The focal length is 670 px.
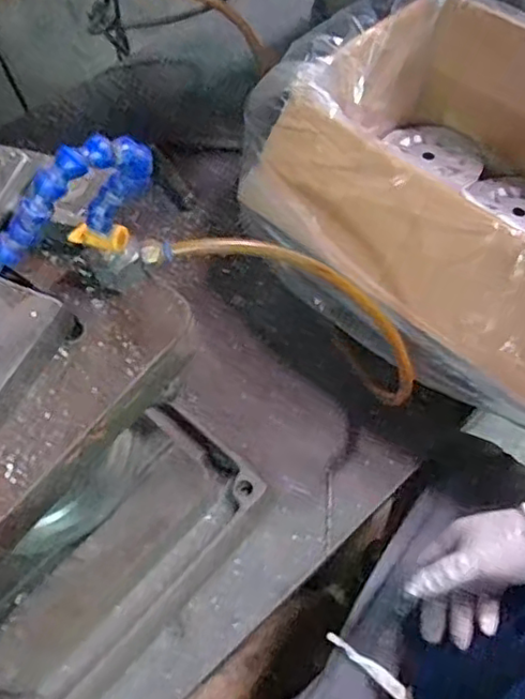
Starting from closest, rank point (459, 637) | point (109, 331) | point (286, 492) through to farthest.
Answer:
point (109, 331), point (459, 637), point (286, 492)

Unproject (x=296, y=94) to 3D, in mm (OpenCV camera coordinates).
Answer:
(34, -259, 667)

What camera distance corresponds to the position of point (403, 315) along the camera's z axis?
0.62m

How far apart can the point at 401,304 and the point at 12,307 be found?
0.34 meters

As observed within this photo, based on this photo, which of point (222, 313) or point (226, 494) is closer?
point (226, 494)

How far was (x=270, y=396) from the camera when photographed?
2.467 feet

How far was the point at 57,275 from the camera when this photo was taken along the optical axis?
46.7 cm

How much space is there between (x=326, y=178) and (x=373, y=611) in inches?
16.47

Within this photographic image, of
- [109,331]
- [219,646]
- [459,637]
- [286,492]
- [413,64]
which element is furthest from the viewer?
[413,64]

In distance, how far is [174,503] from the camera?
63.9 centimetres

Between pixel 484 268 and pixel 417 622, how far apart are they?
319 mm

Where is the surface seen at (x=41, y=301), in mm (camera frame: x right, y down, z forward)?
(-137, -31, 427)

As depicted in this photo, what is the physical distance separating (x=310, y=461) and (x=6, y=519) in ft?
1.23

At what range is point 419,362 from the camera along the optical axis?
0.63m

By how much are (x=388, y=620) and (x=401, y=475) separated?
139mm

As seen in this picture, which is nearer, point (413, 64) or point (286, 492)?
point (286, 492)

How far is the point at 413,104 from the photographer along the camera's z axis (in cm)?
81.8

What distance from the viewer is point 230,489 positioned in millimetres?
670

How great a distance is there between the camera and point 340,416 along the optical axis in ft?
2.42

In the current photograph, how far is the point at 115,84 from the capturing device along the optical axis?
3.424ft

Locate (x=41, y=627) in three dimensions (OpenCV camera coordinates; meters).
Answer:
(-0.184, 0.232, 0.595)

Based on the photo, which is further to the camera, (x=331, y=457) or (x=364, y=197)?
(x=331, y=457)

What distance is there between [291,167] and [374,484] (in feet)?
1.10
